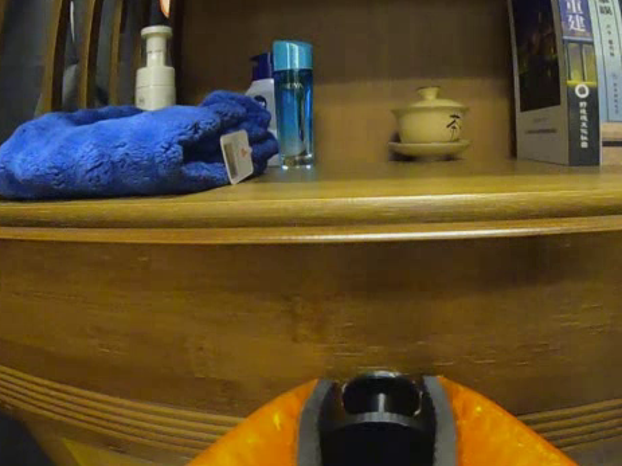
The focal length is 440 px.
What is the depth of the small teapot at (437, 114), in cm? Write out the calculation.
Actual size ≈ 7.6 cm
Edges: (394, 114), (465, 114)
Apparent size = 465 - 394 = 71 px
Depth = focal length · actual size / apparent size = 440 · 7.6 / 71 = 47.1 cm
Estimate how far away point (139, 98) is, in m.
0.41
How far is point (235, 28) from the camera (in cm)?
51.8
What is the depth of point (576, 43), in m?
0.33
